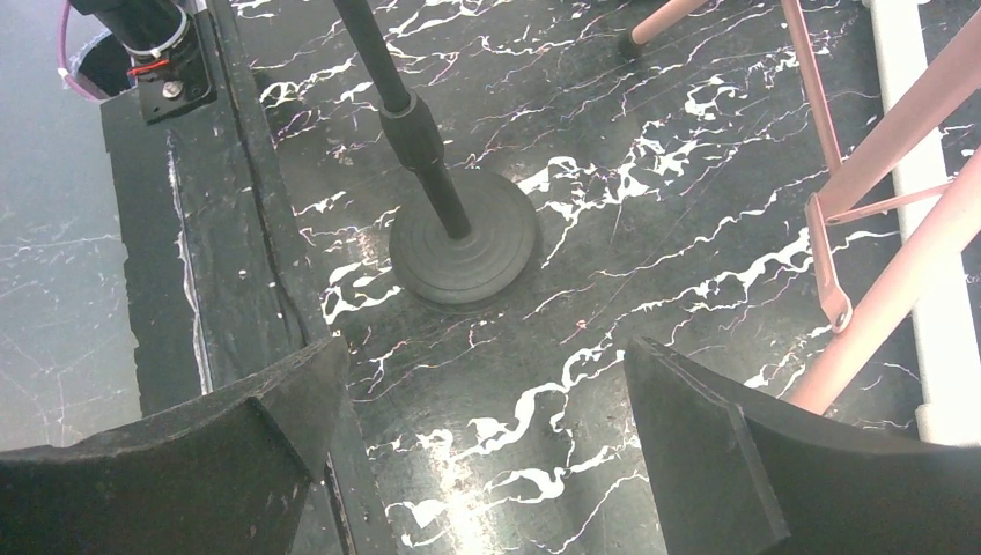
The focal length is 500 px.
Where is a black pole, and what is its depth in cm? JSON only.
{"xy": [410, 127], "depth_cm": 23.3}
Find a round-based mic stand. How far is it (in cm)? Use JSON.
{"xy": [464, 239], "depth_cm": 36.0}
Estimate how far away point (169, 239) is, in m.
0.411
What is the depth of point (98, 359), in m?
0.383
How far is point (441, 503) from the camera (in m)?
0.308
